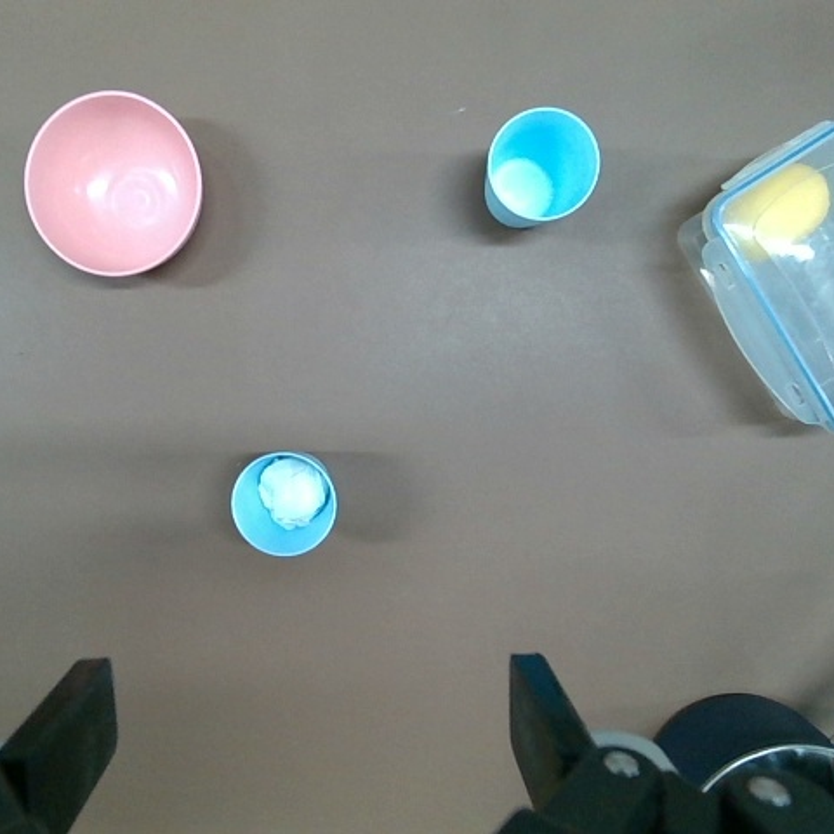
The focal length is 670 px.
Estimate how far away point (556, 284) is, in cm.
54.0
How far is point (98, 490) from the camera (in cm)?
56.9
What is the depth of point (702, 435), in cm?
54.7
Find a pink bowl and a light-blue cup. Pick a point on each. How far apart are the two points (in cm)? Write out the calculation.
Pink bowl: at (113, 183), depth ≈ 53.2 cm
Light-blue cup: at (546, 157), depth ≈ 51.5 cm
Difference across the image ≈ 33.9 cm
Depth difference = 53.2 - 51.5 = 1.7 cm
Distance = √(difference across the image² + depth difference²) = √(33.9² + 1.7²) = 33.9 cm
